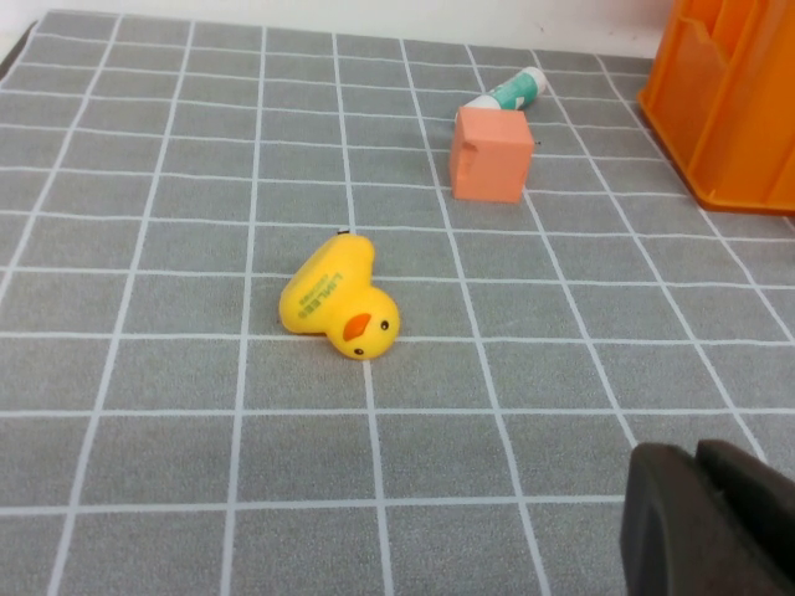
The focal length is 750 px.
Along the camera's viewing axis, the duck at (339, 301) is 11.5 in out.
The span of the duck at (339, 301) from edge to edge is 1.8 in.
